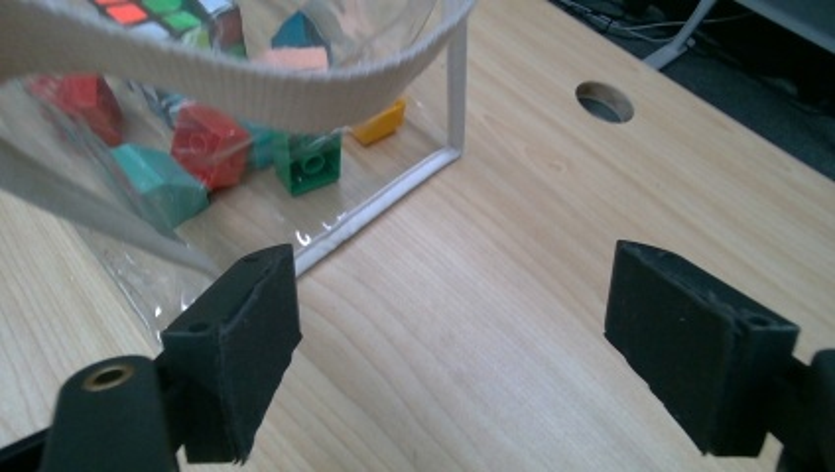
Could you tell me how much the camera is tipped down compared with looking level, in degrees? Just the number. 56
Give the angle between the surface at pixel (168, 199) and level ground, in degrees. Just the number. 86
